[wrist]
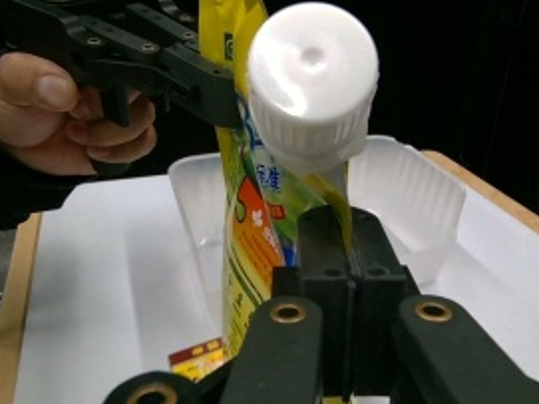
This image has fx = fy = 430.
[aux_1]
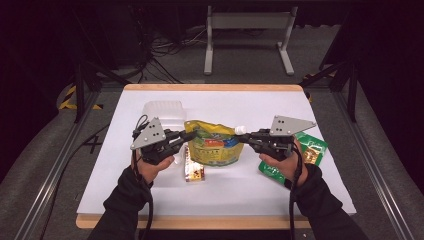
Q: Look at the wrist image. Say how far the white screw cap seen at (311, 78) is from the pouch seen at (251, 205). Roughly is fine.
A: It comes to 4 inches.
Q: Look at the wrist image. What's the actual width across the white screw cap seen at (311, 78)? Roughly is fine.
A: Around 1 inch across.
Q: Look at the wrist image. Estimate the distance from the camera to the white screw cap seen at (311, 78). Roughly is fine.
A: 3 inches.
